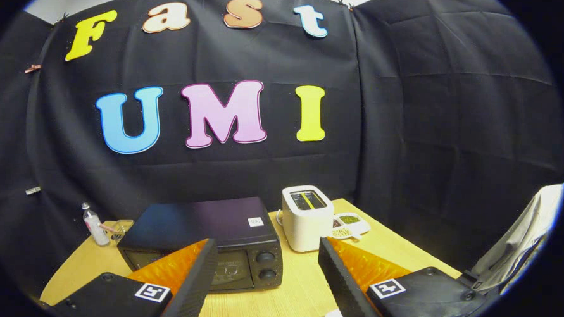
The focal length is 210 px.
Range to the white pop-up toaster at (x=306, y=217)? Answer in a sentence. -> Along the camera's viewing axis, the white pop-up toaster at (x=306, y=217) is 52.6 centimeters out.
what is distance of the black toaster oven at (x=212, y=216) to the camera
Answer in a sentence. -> The distance from the camera to the black toaster oven at (x=212, y=216) is 43.6 centimeters.
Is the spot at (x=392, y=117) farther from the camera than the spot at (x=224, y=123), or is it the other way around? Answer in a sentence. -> Comparing how far the spot at (x=392, y=117) and the spot at (x=224, y=123) are from the camera, the farther is the spot at (x=392, y=117).
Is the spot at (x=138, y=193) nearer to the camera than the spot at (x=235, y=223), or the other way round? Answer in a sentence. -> In the depth comparison of the spot at (x=235, y=223) and the spot at (x=138, y=193), the closer one is the spot at (x=235, y=223).
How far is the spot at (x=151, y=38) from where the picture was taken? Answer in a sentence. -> In this image, the depth of the spot at (x=151, y=38) is roughly 69.2 centimeters.
